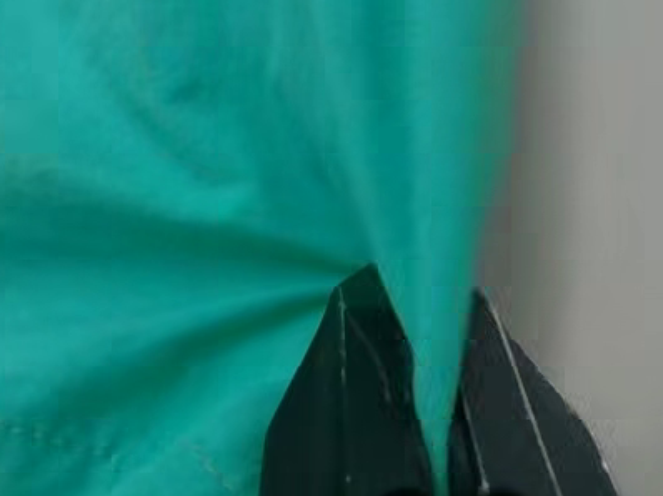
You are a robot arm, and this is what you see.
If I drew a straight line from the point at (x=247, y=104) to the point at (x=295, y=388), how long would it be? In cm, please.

4.4

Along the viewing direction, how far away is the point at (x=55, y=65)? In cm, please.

10.2

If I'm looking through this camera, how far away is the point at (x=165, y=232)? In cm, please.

9.6

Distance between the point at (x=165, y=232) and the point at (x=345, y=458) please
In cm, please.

4.8

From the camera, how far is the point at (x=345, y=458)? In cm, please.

6.1

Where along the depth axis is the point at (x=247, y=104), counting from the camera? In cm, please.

9.5

